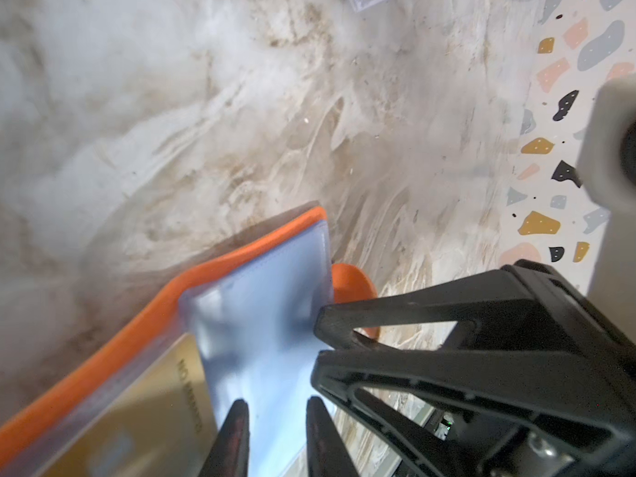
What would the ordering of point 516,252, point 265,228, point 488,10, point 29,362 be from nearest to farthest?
point 29,362 → point 265,228 → point 488,10 → point 516,252

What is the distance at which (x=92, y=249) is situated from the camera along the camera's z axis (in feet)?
0.222

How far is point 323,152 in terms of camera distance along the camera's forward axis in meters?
0.134

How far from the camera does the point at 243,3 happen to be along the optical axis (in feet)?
0.298

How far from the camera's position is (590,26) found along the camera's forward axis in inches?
20.88

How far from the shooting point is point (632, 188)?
9.4 cm

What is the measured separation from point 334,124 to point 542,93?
584 millimetres

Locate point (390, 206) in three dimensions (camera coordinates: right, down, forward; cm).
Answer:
(4.3, -1.8, 19.8)

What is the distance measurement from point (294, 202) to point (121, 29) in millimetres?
75

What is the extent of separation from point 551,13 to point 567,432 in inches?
25.99

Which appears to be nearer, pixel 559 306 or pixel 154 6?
pixel 154 6

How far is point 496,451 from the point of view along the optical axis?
0.110 meters

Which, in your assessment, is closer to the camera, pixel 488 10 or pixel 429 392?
pixel 429 392

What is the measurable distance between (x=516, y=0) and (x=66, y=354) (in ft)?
1.517

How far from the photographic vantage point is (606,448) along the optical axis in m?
0.090

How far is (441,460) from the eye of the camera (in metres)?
0.116

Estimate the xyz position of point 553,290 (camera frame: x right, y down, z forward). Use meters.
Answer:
(0.091, 0.019, 0.136)

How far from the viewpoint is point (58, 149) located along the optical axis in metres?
0.059

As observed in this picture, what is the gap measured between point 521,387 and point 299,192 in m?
0.092

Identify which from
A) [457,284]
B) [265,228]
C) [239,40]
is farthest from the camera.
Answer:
[457,284]

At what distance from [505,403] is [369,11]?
0.152 metres

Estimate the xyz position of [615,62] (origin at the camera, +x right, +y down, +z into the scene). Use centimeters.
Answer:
(42.8, -24.2, 52.4)

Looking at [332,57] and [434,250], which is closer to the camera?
[332,57]
